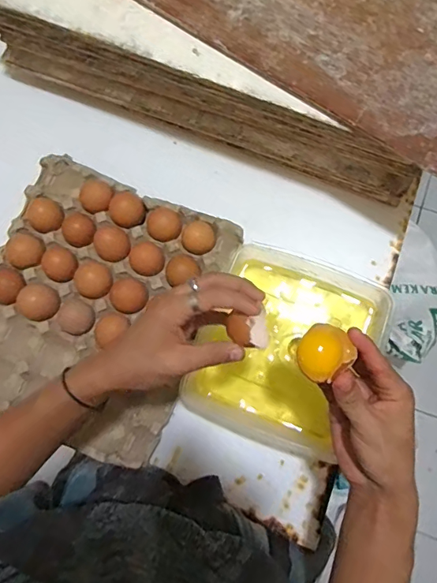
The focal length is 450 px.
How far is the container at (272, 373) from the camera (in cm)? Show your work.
Edges: (318, 262), (250, 438)
Actual size ≈ 22.4 cm
Apparent size = sqrt((318 - 250)^2 + (438 - 262)^2) = 189 px
Depth = focal length * actual size / apparent size = 450 * 22.4 / 189 = 53.3 cm
